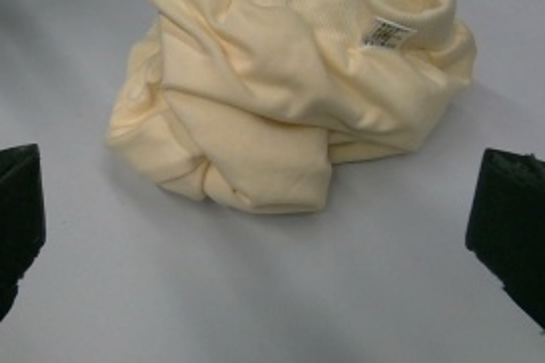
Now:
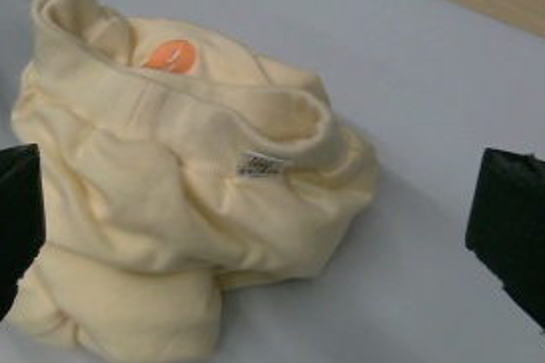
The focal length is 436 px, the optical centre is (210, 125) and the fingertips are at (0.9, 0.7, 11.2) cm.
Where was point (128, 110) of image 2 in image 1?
out of view
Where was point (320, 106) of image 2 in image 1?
out of view
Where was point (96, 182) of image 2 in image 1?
[240, 39]
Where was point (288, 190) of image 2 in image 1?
[404, 61]
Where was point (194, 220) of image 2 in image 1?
[328, 74]
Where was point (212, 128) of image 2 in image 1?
[342, 1]
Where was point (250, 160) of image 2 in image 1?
[377, 28]
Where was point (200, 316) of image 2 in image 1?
[321, 165]
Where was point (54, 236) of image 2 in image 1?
[200, 84]
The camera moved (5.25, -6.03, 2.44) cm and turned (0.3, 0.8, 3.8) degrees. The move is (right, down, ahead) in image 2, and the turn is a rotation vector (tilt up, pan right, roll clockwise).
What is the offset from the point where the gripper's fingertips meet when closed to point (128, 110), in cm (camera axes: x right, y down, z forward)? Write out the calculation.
Match in image 1: out of view, so can't triangulate
Depth ~ 17.8 cm
Right of the camera = (x - centre x) * depth / focal length = (128 - 210) * 17.8 / 436 = -3.3 cm
Down from the camera = (y - centre y) * depth / focal length = (110 - 125) * 17.8 / 436 = -0.6 cm
Offset = (right, down, depth) - fingertips = (-3.3, -0.6, 17.8) - (0.9, 0.7, 11.2) = (-4.2, -1.3, 6.6) cm
Between the fingers? no
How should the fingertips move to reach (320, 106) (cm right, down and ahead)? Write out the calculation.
Match in image 1: out of view, so can't triangulate
Depth ~ 17.1 cm
Right of the camera = (x - centre x) * depth / focal length = (320 - 210) * 17.1 / 436 = 4.3 cm
Down from the camera = (y - centre y) * depth / focal length = (106 - 125) * 17.1 / 436 = -0.7 cm
Offset = (right, down, depth) - fingertips = (4.3, -0.7, 17.1) - (0.9, 0.7, 11.2) = (3.4, -1.4, 5.9) cm
Between the fingers? no
